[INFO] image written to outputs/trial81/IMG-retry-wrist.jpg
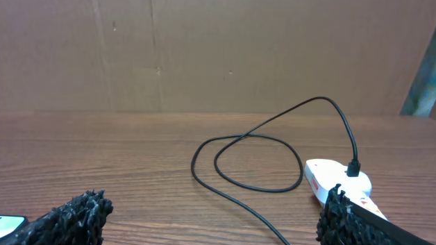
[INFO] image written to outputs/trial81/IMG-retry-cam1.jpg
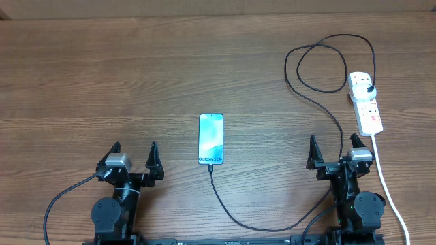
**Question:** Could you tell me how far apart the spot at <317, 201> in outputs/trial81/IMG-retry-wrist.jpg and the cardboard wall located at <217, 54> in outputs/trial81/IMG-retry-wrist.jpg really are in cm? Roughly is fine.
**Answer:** Approximately 41 cm

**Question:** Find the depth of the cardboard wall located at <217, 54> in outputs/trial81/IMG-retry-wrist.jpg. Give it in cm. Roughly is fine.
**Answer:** Approximately 58 cm

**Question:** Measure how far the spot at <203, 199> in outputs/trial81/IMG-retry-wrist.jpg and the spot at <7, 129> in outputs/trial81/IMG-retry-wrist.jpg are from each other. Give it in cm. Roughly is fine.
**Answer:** Approximately 54 cm

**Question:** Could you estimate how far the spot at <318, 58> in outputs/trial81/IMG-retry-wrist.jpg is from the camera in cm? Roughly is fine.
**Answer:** Approximately 57 cm

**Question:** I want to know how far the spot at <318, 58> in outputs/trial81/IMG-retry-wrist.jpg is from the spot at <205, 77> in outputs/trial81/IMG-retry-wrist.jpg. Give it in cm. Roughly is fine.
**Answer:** Approximately 29 cm

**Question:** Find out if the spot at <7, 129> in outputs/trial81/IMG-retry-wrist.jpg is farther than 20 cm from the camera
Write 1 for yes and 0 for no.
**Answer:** 1

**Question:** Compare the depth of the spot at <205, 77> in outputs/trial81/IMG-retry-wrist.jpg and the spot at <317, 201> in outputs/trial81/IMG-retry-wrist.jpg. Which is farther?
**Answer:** The spot at <205, 77> in outputs/trial81/IMG-retry-wrist.jpg

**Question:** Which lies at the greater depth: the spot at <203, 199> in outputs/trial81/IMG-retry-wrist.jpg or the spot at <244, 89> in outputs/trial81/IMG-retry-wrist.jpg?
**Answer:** The spot at <244, 89> in outputs/trial81/IMG-retry-wrist.jpg

